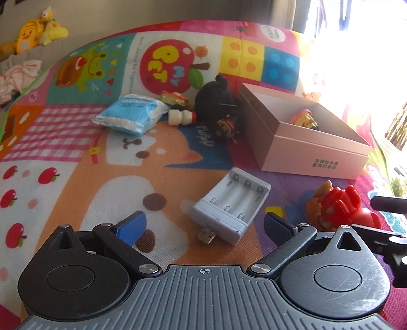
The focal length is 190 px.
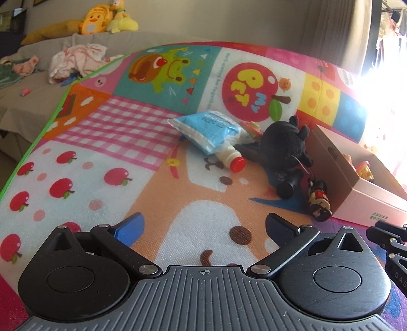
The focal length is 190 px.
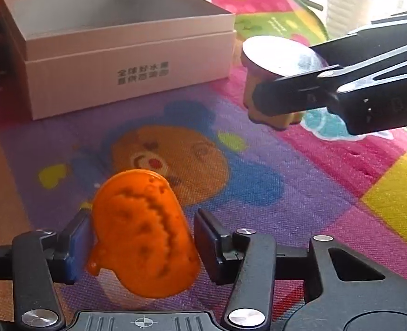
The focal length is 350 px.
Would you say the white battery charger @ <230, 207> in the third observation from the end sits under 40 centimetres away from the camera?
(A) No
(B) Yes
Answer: B
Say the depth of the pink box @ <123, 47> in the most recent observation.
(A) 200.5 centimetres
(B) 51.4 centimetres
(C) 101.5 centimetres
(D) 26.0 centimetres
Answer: D
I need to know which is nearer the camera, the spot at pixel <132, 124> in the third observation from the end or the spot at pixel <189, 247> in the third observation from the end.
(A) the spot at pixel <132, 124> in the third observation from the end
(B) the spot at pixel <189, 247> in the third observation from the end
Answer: B
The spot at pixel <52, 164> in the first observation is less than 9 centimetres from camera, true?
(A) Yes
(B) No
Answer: B
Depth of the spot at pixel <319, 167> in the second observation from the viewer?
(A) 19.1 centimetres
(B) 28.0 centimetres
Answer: B
